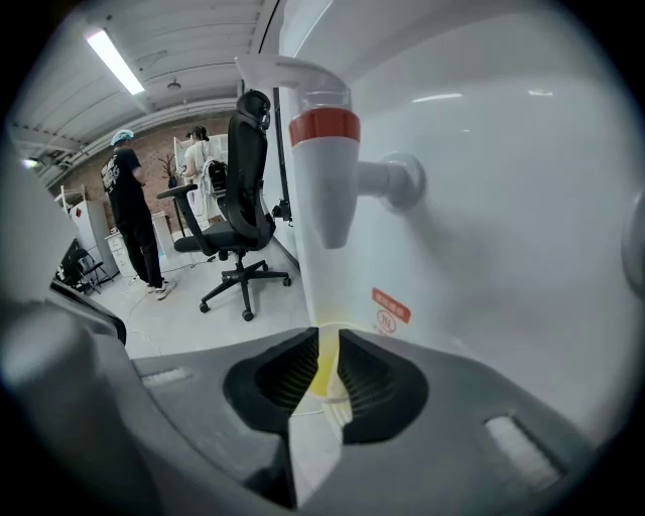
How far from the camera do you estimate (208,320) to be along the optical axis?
81.0cm

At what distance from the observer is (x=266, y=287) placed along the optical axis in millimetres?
1124

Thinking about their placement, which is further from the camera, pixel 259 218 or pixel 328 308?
pixel 259 218

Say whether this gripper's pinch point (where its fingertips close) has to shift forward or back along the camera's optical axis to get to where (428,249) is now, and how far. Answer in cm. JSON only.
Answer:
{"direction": "back", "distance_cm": 4.2}

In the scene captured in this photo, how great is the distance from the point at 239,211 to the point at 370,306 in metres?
0.808

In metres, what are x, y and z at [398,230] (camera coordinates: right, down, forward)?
(0.040, -0.013, 0.078)

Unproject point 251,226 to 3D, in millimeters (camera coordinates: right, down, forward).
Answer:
(-400, -153, 766)

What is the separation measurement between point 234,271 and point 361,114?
52.38 inches

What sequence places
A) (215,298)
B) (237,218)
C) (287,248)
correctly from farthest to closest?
(287,248) → (215,298) → (237,218)

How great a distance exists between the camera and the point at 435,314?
0.067 metres

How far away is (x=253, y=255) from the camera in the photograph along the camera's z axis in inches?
67.47

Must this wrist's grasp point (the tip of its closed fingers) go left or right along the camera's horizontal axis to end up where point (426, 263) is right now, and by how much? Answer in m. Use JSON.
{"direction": "right", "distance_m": 0.057}

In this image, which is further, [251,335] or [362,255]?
[251,335]

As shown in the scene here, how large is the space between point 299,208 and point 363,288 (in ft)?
0.272

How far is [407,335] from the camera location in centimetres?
8.7

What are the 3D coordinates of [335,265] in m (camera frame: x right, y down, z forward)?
(0.008, 0.009, 0.128)

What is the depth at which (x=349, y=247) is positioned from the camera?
11.6cm

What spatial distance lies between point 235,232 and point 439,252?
84.1 centimetres

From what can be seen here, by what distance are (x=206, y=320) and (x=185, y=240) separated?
0.533 metres

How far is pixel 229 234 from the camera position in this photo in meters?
0.709

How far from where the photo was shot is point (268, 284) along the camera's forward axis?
3.801ft

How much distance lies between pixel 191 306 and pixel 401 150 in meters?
1.453

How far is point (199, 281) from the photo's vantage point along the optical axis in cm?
125.4

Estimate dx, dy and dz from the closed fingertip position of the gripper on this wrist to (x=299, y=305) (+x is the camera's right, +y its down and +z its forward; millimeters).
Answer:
(-158, 272, 825)

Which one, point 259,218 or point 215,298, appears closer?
point 259,218

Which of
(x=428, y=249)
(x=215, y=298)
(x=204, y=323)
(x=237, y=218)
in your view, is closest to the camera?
(x=428, y=249)

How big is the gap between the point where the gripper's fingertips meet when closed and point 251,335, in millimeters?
834
